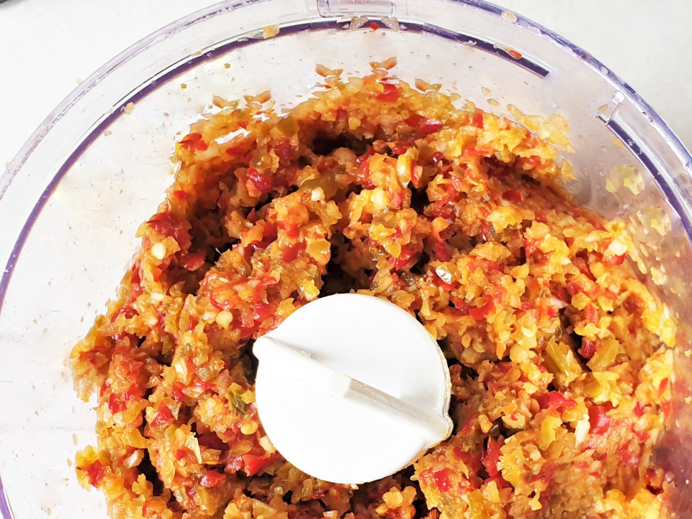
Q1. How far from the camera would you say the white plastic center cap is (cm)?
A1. Around 25.7 cm

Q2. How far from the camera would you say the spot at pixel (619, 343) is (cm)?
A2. Around 28.0 cm

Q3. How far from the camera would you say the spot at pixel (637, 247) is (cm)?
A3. Around 28.1 cm

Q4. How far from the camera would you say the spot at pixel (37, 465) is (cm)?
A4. Around 28.6 cm

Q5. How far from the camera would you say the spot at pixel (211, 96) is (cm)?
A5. Around 28.1 cm

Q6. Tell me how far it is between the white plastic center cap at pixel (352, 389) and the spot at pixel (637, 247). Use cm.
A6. Around 7.9 cm

